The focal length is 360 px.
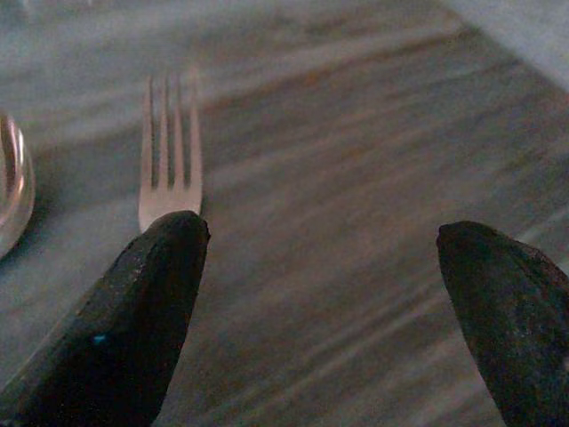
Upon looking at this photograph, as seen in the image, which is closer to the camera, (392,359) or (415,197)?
(392,359)

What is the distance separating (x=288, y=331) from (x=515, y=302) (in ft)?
0.20

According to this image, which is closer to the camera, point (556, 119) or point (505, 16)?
point (556, 119)

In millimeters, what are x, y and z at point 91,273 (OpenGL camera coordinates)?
(-62, -21, -115)

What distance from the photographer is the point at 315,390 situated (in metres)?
0.10

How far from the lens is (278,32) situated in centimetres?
23.2

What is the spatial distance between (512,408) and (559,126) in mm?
162

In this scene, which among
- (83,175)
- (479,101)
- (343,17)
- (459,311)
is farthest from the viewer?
(343,17)

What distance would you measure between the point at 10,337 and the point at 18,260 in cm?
2.7

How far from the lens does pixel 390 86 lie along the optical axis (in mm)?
195

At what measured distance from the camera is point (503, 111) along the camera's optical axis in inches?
7.22

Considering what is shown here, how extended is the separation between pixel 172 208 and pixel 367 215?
2.87 inches

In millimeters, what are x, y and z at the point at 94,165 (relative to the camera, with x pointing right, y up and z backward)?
(-78, 18, -147)

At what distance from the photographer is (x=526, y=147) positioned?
166 mm

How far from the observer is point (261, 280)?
0.12 meters

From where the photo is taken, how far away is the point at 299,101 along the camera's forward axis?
18.3 centimetres

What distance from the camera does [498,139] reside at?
6.65 inches

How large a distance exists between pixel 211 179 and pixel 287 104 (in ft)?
0.20

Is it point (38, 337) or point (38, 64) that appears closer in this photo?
point (38, 337)

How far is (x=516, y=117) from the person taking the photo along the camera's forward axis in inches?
7.09

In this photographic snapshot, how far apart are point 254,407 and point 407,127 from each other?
0.14 meters

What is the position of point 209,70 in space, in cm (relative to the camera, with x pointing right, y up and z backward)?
(-4.2, 7.7, -19.9)

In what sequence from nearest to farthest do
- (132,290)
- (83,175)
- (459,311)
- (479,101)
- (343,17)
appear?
(132,290)
(459,311)
(83,175)
(479,101)
(343,17)
